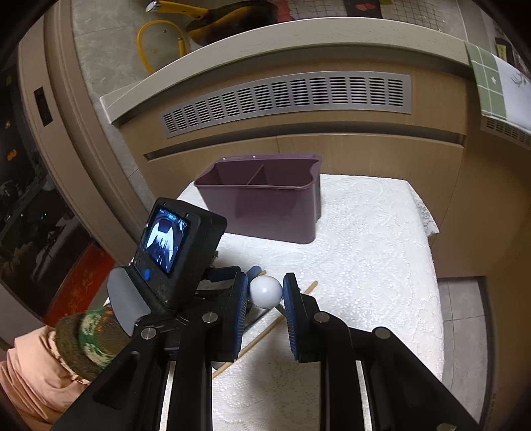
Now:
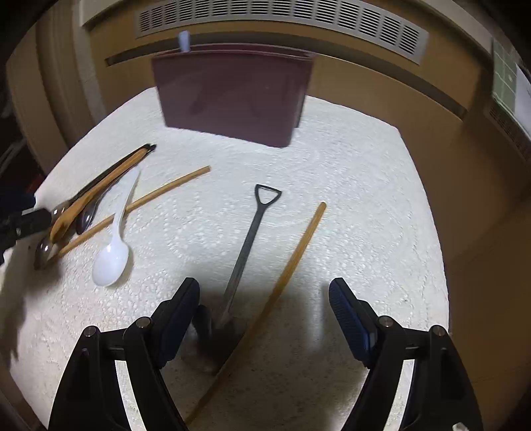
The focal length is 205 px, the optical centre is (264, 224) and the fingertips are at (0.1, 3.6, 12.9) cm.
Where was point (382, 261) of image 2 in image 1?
[380, 320]
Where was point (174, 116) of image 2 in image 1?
[226, 225]
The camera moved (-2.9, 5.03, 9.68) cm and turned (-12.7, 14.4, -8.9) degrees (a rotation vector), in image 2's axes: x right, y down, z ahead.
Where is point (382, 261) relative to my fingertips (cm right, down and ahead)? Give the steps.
In image 1: (380, 320)
Lens distortion: too large to triangulate
Estimated depth ≈ 14.3 cm
Right of the camera ≈ 9.4 cm
Down from the camera ≈ 2.9 cm
Offset = (right, down, depth) - fingertips = (9.4, 2.9, 14.3) - (0.1, 3.6, 12.9) = (9.3, -0.7, 1.4) cm
Is that point where the fingertips would close? no
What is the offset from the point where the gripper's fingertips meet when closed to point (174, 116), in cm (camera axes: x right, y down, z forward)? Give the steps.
In image 1: (226, 225)
Lens distortion: too large to triangulate
Estimated depth ≈ 21.6 cm
Right of the camera ≈ -11.5 cm
Down from the camera ≈ -13.9 cm
Offset = (right, down, depth) - fingertips = (-11.5, -13.9, 21.6) - (0.1, 3.6, 12.9) = (-11.6, -17.5, 8.7) cm
Is that point where the fingertips would close? no
